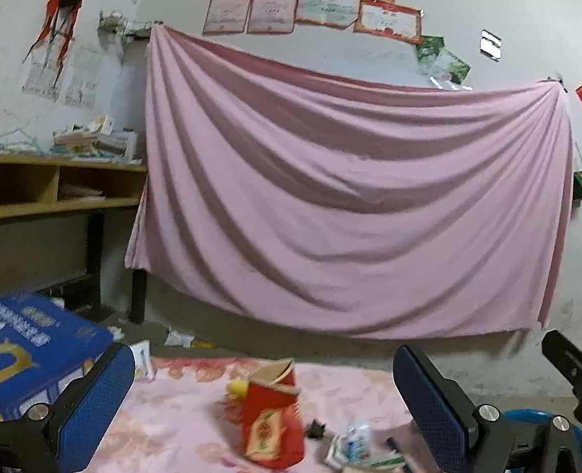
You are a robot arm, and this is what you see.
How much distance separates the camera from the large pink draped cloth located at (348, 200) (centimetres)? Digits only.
107.0
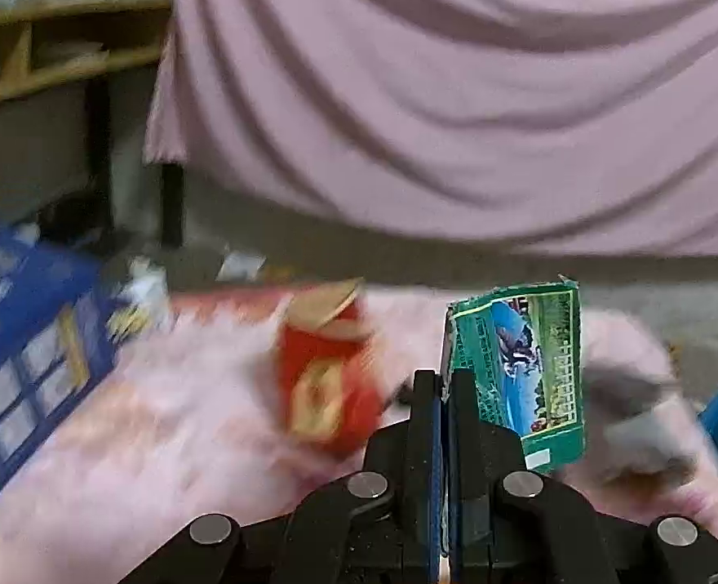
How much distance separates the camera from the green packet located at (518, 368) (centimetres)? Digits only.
14.8
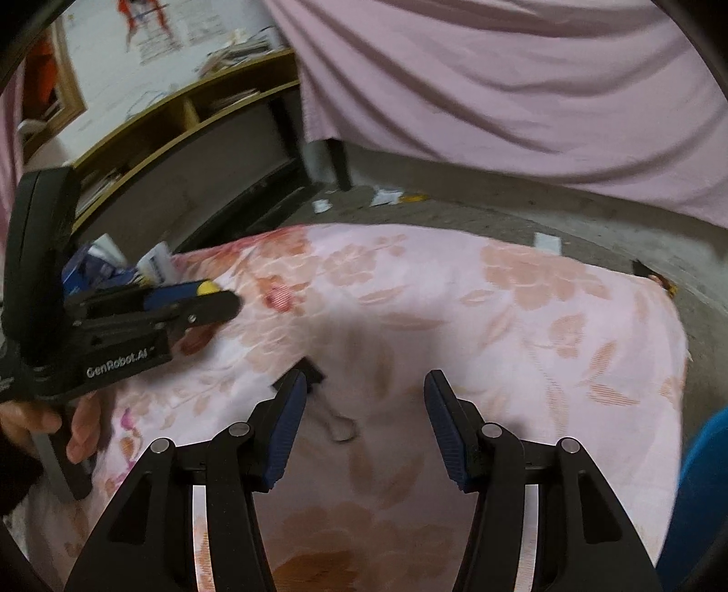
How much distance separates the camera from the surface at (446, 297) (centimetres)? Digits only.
14.1
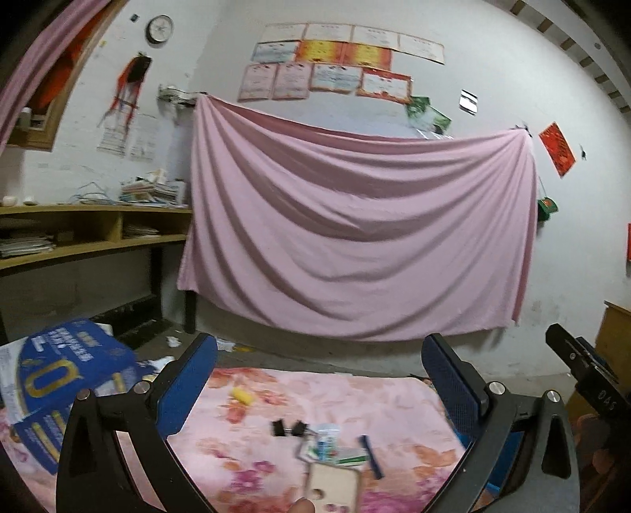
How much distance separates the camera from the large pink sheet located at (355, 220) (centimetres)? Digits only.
102.7
